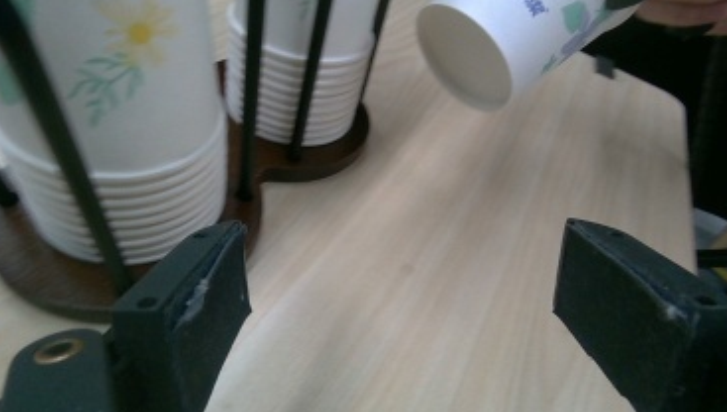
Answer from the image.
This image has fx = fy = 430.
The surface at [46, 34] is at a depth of 4 inches.
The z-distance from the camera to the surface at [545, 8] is 6 inches.
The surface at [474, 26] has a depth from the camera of 6 inches.
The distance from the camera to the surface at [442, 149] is 11 inches.
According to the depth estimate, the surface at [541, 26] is 6 inches from the camera.
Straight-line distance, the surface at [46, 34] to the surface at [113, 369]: 3 inches.
